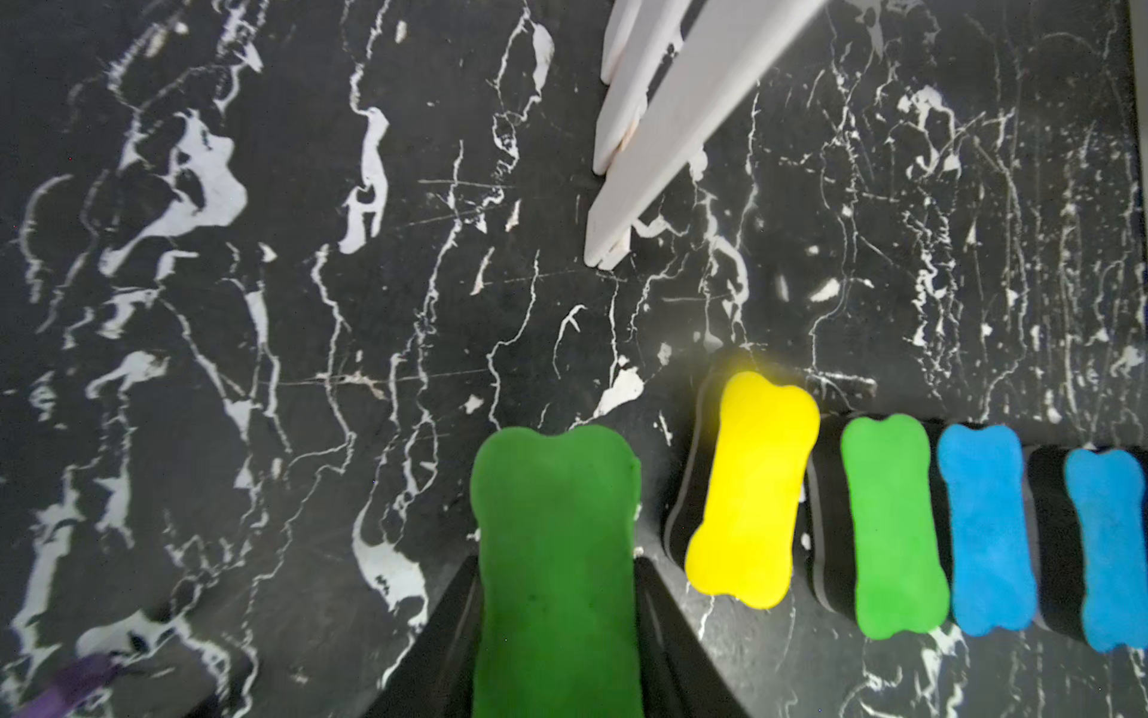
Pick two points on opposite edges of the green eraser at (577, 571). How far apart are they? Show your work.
True size ~ 3.3 cm
Edge pixels: (480, 573), (633, 571)
Apparent size = sqrt((633 - 480)**2 + (573 - 571)**2) = 153 px
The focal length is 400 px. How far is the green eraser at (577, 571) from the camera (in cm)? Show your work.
Depth = focal length * true size / apparent size = 400 * 3.3 / 153 = 8.6 cm
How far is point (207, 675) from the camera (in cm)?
12.4
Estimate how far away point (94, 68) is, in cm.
13.5
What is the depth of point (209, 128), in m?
0.139
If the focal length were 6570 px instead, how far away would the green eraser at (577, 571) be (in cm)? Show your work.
Depth = focal length * true size / apparent size = 6570 * 3.3 / 153 = 141.7 cm
